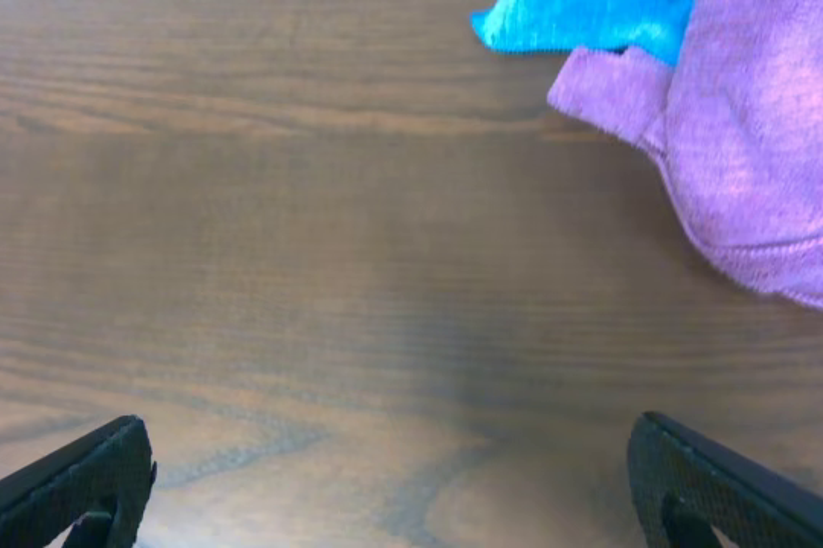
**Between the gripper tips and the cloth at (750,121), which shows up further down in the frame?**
The gripper tips.

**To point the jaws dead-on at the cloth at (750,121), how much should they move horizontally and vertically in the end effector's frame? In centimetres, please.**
Right: 16.3 centimetres, up: 4.2 centimetres.

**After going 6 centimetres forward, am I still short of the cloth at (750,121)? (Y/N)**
Y.

